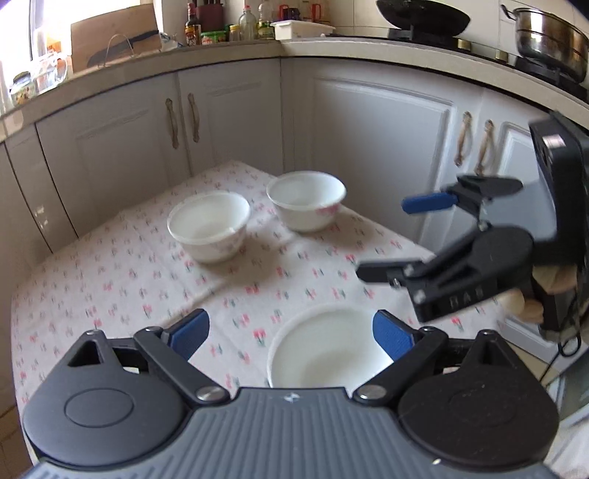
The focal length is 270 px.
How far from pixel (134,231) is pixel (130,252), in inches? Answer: 2.0 inches
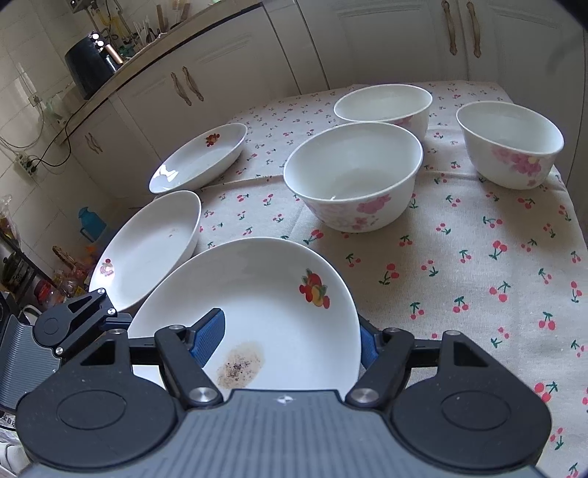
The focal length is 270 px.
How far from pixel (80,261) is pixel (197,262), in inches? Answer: 62.6 inches
